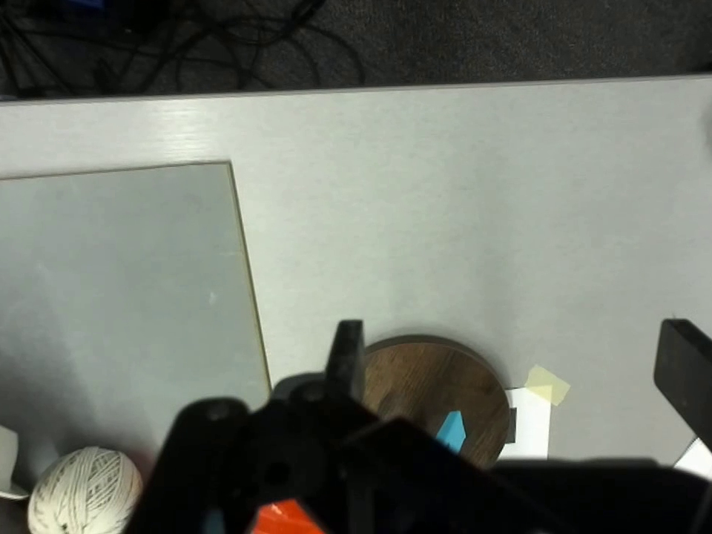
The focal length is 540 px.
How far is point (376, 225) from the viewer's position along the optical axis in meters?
0.429

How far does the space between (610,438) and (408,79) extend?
85.8 cm

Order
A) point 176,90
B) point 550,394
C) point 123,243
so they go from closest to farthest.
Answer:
1. point 123,243
2. point 550,394
3. point 176,90

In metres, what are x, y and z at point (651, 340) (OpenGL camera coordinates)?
(0.263, -0.065, -0.464)

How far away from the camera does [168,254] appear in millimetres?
441

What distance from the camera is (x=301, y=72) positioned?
1146 millimetres

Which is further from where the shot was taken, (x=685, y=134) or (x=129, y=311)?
(x=129, y=311)

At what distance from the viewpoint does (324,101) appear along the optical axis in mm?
399

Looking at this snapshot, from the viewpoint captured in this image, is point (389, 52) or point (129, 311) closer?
point (129, 311)

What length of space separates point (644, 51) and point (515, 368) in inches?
37.41

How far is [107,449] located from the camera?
1.670 feet

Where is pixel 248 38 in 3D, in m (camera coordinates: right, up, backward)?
(-0.215, 0.463, -1.128)

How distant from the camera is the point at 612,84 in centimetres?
38.8

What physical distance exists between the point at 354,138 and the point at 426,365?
19.8 cm

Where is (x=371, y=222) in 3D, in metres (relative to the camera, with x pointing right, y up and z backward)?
(0.013, 0.035, -0.428)

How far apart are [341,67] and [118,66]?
456mm

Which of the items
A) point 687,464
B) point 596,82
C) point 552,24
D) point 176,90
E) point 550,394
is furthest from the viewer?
point 176,90

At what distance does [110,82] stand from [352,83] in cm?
50.0

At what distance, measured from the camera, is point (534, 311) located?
17.86 inches

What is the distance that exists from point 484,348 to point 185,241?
26.3 centimetres

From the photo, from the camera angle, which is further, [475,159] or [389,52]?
[389,52]

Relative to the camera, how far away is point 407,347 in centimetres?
45.5

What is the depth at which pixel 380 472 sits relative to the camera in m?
0.087
